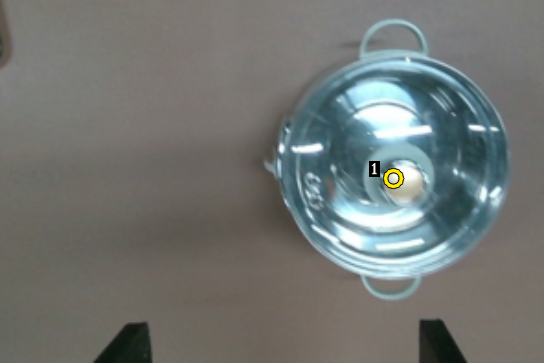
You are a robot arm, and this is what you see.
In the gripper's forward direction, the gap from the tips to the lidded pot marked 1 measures 27.0 cm.
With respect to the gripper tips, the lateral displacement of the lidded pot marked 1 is 8.7 cm to the right.
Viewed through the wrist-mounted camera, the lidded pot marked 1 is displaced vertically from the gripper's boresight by 1.3 cm up.
